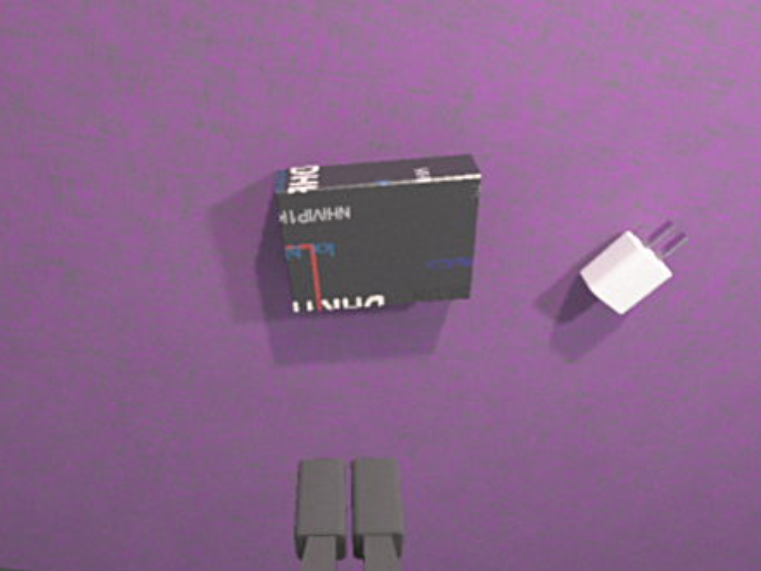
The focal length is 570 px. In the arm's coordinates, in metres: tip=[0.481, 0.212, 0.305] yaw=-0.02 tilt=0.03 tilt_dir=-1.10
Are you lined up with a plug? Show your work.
Plug: pixel (630, 269)
Where the gripper would land: (334, 101)
Offset right in the picture ≈ 0.162 m
Offset up in the picture ≈ -0.085 m
Picture right, in the arm's axes = (cos(yaw), sin(yaw)) = (cos(-0.02), sin(-0.02)) = (1.000, -0.020)
Picture up, in the arm's axes = (-sin(yaw), cos(yaw)) = (0.020, 1.000)
Move = offset right × picture right + offset up × picture up = 0.162 × (1.000, -0.020) + (-0.085) × (0.020, 1.000) = (0.160, -0.088) m
New position = tip + move = (0.481, 0.212) + (0.160, -0.088) = (0.641, 0.124) m
Distance to move = √(0.160² + (-0.088)²) = 0.183 m
Lined up (within 0.02 m)? 0.183 ≥ 0.02, so no
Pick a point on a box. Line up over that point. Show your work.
Box: pixel (379, 230)
Where the gripper would land: (334, 101)
Offset right in the picture ≈ 0.021 m
Offset up in the picture ≈ -0.056 m
Picture right, in the arm's axes = (cos(yaw), sin(yaw)) = (cos(-0.02), sin(-0.02)) = (1.000, -0.020)
Picture up, in the arm's axes = (-sin(yaw), cos(yaw)) = (0.020, 1.000)
Move = offset right × picture right + offset up × picture up = 0.021 × (1.000, -0.020) + (-0.056) × (0.020, 1.000) = (0.020, -0.056) m
New position = tip + move = (0.481, 0.212) + (0.020, -0.056) = (0.501, 0.156) m
Distance to move = √(0.020² + (-0.056)²) = 0.059 m
Lined up already (within 0.02 m)? 0.059 ≥ 0.02, so no
